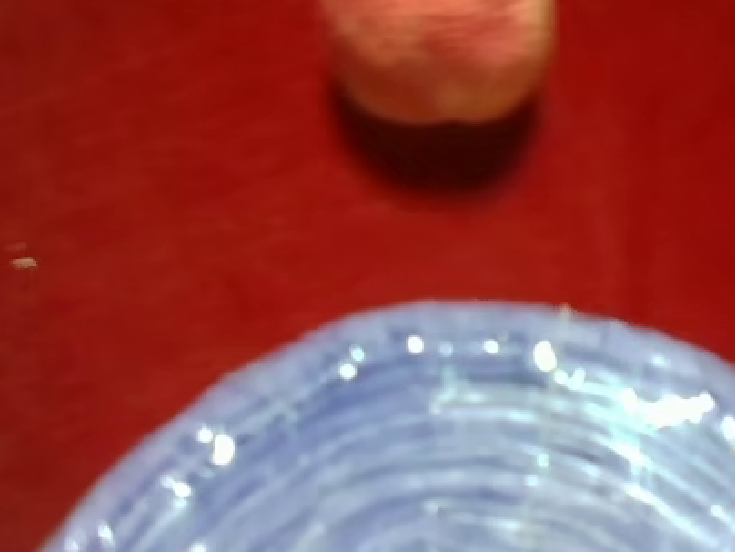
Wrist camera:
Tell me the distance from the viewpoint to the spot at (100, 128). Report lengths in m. Roughly 0.354 m.
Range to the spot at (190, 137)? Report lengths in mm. Roughly 353 mm.
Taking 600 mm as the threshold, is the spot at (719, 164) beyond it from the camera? No.
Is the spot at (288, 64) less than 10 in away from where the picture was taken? No.
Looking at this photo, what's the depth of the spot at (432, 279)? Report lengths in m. Roughly 0.341 m.
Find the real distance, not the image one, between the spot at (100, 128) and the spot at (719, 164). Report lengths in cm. Roughly 19.5 cm.
